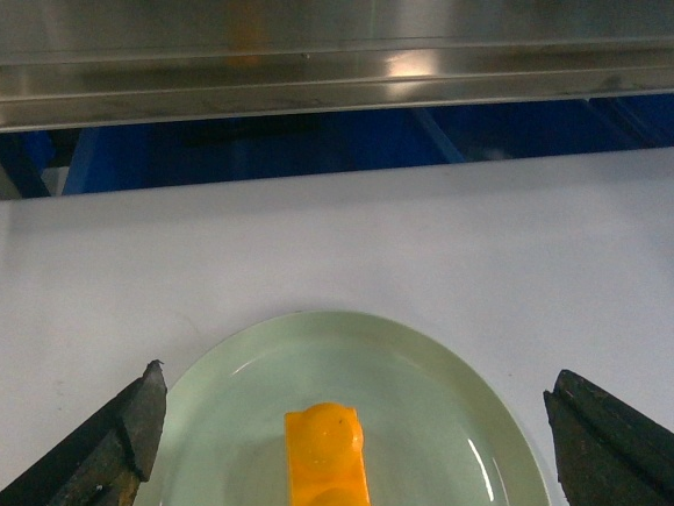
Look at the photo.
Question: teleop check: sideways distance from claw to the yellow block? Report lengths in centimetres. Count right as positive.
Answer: -0.3

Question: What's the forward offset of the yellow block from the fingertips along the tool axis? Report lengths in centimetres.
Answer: 3.5

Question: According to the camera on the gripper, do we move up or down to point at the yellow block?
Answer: down

